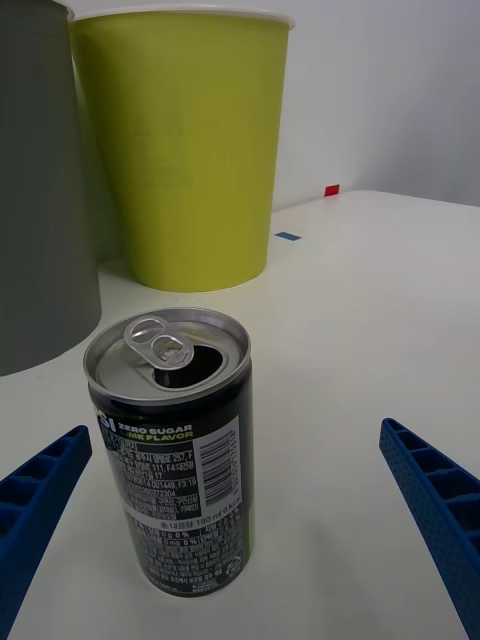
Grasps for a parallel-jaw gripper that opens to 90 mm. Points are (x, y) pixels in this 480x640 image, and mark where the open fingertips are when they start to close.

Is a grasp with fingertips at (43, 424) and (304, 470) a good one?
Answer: Yes

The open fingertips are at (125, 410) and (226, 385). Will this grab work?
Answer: No

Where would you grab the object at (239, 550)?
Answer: [[68, 431], [283, 390]]

